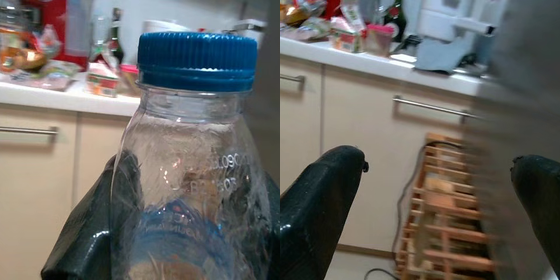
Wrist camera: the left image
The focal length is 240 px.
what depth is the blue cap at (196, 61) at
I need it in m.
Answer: About 0.061 m
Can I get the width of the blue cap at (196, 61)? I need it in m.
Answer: About 0.015 m
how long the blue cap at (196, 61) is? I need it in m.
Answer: About 0.033 m
